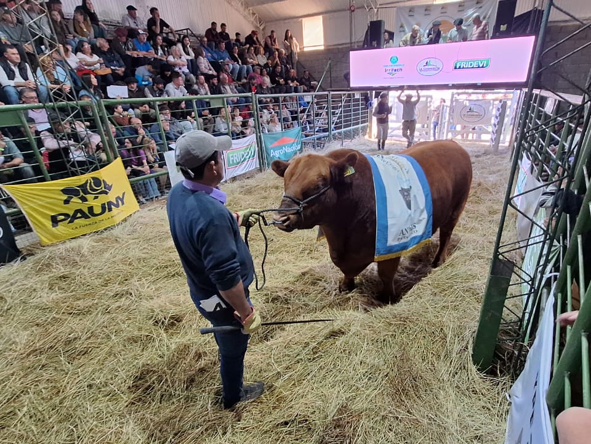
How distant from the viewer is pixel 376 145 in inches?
393

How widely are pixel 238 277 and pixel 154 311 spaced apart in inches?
69.0

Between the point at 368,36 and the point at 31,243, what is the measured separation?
12968 millimetres

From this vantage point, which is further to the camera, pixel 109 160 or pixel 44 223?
pixel 109 160

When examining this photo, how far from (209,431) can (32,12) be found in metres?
8.04

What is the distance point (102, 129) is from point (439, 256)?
5.04 m

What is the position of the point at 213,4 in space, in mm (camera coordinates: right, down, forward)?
(-3199, -8737, 13007)

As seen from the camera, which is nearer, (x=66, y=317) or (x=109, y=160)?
(x=66, y=317)

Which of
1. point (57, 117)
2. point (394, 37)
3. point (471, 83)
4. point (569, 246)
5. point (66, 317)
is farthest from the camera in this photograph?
point (394, 37)

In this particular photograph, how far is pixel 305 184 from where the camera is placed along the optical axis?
2196 mm

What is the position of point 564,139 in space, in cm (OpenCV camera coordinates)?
(299, -92, 321)

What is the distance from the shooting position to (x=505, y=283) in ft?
5.64

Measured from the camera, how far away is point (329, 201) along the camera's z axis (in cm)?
231

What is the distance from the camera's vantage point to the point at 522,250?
314 cm

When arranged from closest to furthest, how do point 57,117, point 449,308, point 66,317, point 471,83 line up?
point 449,308 → point 66,317 → point 57,117 → point 471,83

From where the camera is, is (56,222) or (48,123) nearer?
(56,222)

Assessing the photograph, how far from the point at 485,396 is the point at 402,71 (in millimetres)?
8541

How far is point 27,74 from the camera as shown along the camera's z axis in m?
5.57

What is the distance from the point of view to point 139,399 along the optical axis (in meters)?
2.16

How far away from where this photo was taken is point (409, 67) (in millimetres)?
8191

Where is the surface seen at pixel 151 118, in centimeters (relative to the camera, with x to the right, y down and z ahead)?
(-300, -221, 702)

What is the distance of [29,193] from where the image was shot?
13.3 ft

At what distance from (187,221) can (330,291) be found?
1882 mm
